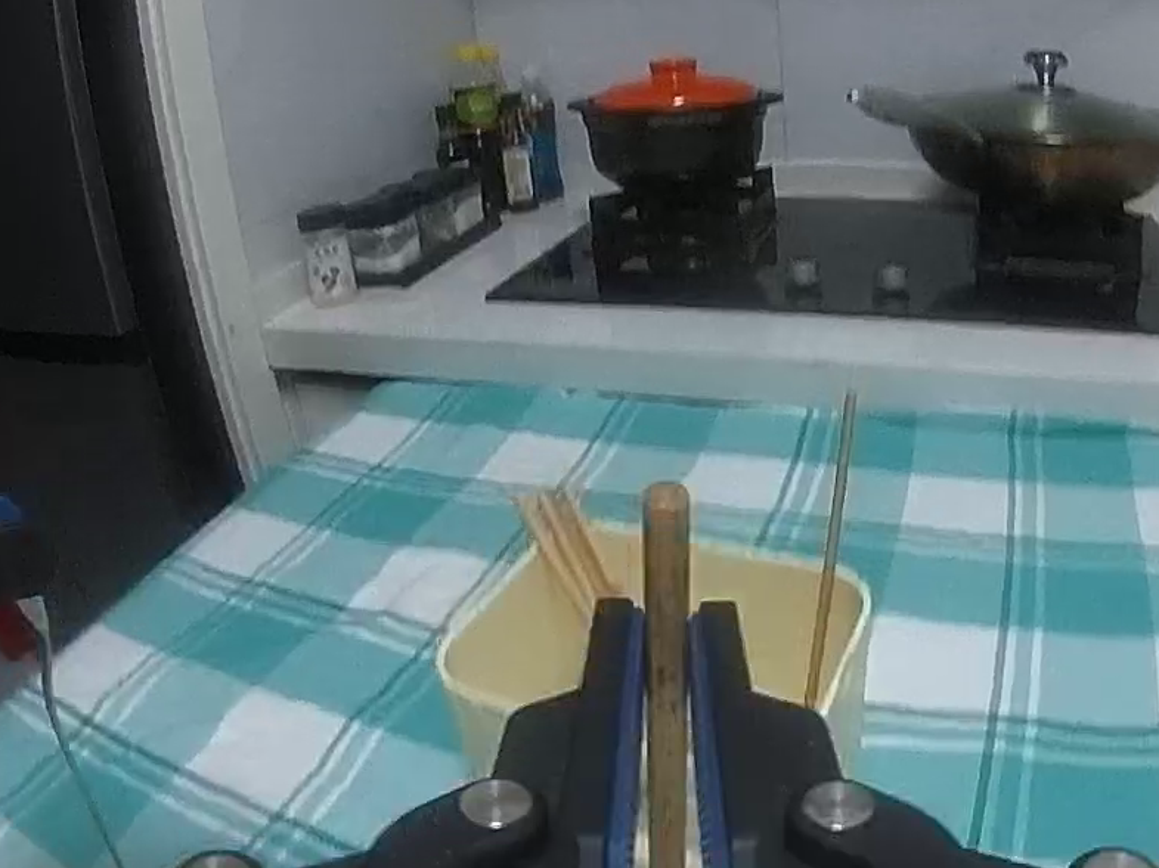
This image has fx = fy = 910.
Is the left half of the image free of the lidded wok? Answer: yes
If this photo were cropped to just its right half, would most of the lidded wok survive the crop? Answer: yes
